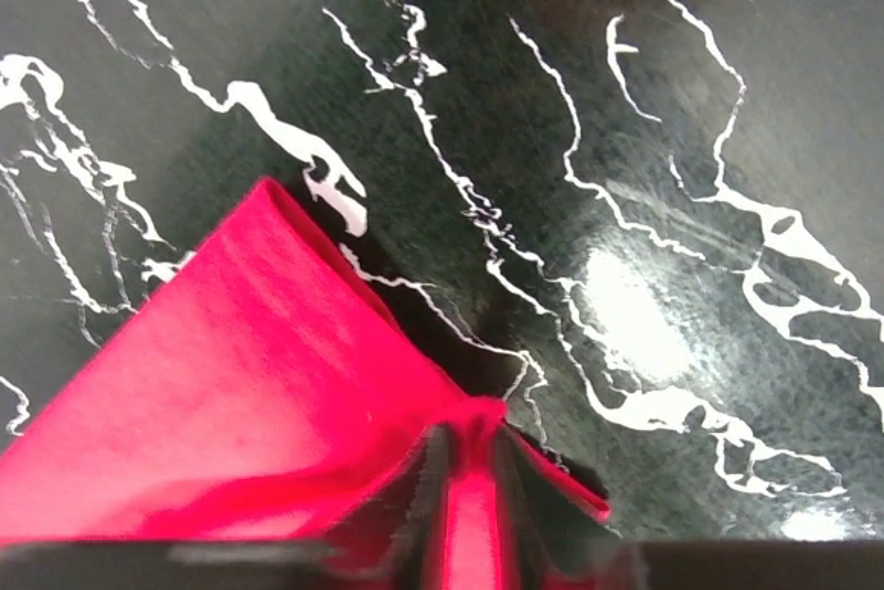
The remaining forward travel before the fingers are even with the red cloth at (x=262, y=394) is 3.0 cm.
The sideways correction needed to align the end effector with the red cloth at (x=262, y=394) is 6.4 cm left.
